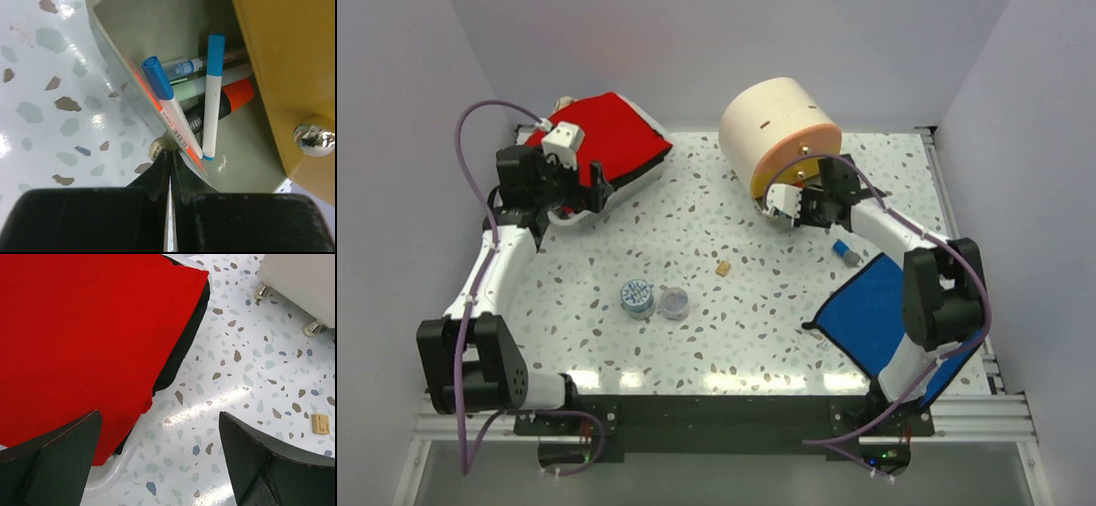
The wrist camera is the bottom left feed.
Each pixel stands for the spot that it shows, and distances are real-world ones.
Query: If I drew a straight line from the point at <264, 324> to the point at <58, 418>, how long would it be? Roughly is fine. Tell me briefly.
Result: I get 40 cm.
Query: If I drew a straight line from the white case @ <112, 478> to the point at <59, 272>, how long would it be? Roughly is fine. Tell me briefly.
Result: I get 25 cm.
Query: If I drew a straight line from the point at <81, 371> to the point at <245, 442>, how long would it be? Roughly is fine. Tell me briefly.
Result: I get 16 cm.
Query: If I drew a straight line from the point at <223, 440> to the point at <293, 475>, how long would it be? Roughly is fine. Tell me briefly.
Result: I get 8 cm.
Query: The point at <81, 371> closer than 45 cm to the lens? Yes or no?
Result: Yes
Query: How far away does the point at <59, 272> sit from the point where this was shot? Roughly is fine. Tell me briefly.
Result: It's roughly 24 cm from the lens.
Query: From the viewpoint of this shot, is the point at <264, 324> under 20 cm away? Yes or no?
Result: No
